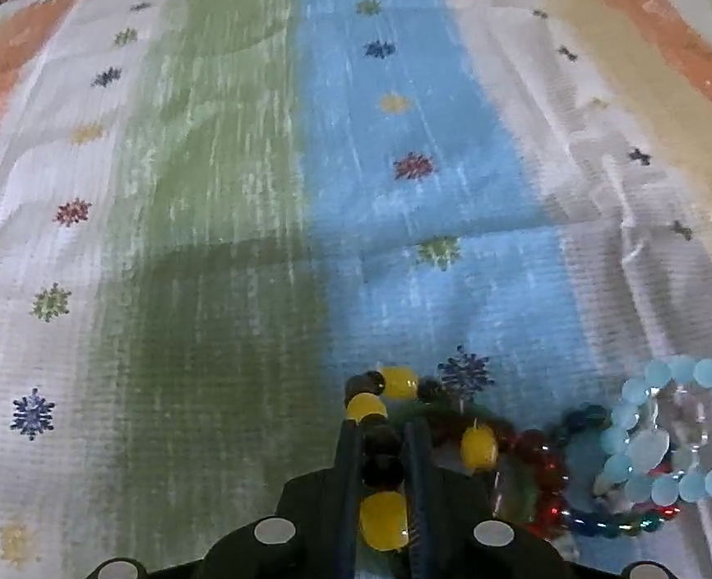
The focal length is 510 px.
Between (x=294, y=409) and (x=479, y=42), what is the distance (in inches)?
11.40

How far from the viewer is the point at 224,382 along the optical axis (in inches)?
7.83

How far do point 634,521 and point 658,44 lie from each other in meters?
0.416

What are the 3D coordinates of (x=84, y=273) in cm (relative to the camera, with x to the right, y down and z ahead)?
(-13.5, -0.9, 22.5)

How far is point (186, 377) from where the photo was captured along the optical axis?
0.199 meters

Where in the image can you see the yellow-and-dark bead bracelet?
(384, 521)

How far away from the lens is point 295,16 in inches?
13.55

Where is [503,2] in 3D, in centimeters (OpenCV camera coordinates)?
(12.3, -24.9, 37.1)

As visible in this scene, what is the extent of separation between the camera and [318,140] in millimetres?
272

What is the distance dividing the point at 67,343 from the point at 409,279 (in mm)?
160

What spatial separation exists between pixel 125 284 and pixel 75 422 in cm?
7.0

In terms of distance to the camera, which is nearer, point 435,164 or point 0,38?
point 435,164

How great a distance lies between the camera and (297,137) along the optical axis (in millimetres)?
273

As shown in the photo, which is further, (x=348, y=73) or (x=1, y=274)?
(x=348, y=73)

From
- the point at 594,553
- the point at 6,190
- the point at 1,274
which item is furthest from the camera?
the point at 6,190

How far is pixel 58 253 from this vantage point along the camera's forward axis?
23.0 centimetres

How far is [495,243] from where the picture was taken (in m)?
0.232

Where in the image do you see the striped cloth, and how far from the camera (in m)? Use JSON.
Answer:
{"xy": [225, 165], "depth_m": 0.261}

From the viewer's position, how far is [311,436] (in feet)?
0.618
